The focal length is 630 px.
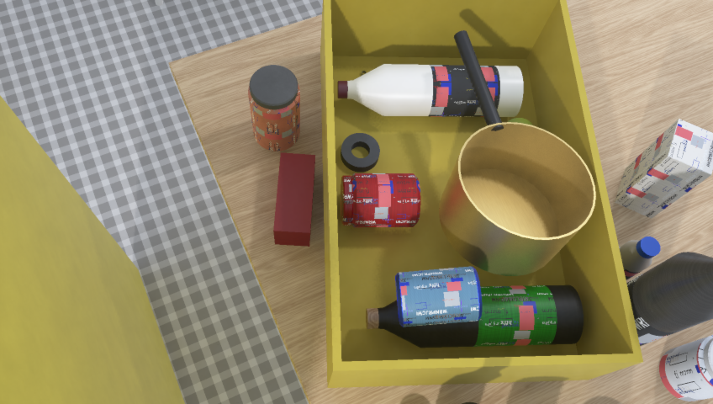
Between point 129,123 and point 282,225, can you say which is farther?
point 129,123

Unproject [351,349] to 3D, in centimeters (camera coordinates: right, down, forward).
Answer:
(-0.7, 22.3, 95.5)

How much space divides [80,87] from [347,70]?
4.514 feet

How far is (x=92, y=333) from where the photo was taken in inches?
40.24

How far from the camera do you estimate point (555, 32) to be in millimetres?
1060

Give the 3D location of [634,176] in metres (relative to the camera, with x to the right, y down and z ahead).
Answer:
(0.461, -0.043, 1.049)

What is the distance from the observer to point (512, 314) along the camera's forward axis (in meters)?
0.91

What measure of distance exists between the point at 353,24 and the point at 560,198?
45.0 cm

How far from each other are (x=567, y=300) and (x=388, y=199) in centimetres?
30.0

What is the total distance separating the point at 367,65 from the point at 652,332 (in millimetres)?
648

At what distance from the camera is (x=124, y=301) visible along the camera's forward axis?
1456mm

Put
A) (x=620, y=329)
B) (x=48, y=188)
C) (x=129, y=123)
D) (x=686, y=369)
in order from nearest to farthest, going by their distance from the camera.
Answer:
1. (x=620, y=329)
2. (x=686, y=369)
3. (x=48, y=188)
4. (x=129, y=123)

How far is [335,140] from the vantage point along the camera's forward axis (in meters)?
1.09

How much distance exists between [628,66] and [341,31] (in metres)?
0.56

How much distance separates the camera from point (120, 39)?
2.25m

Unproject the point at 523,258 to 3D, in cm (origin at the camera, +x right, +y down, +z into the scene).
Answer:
(23.3, 7.9, 88.1)

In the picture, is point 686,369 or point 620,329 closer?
point 620,329

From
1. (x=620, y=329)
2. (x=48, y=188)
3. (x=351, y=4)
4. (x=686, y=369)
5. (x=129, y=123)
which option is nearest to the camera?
(x=620, y=329)

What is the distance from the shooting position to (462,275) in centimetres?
84.3

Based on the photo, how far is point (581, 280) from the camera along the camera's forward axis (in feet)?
3.17

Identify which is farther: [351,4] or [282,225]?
[351,4]

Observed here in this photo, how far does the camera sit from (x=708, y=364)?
0.86 metres

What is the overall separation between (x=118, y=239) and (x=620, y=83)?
149.4 centimetres
